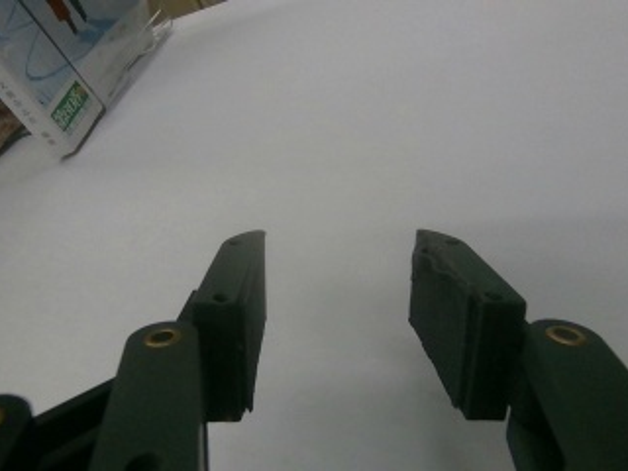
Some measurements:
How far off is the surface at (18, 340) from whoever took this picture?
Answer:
From the lens, the surface at (18, 340) is about 19.3 centimetres away.
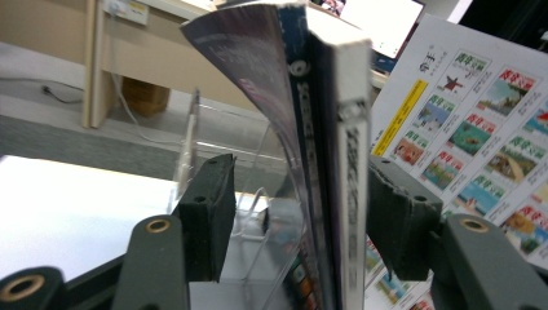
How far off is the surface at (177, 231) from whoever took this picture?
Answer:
From the lens, the surface at (177, 231) is about 6.4 centimetres away.
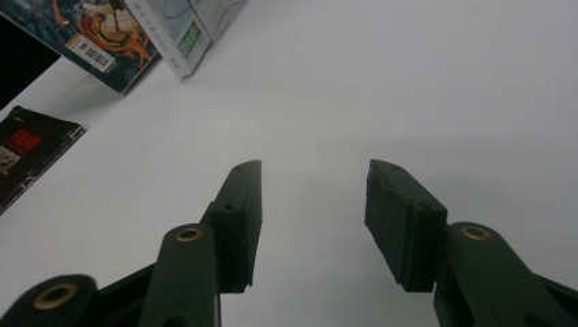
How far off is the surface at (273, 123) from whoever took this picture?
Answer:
From the lens, the surface at (273, 123) is about 20.6 centimetres away.
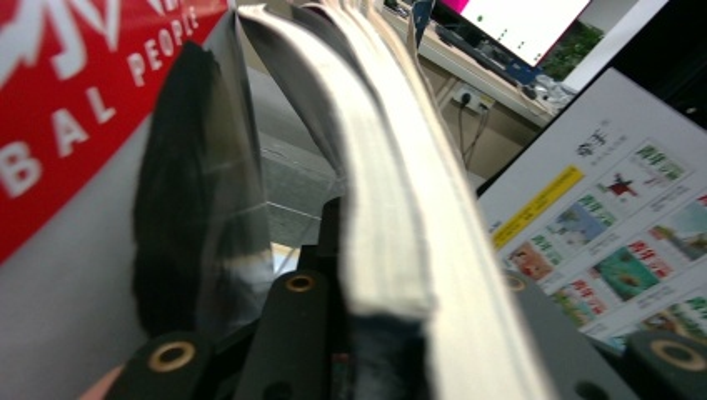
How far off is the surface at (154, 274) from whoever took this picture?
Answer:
From the lens, the surface at (154, 274) is about 7.1 centimetres away.
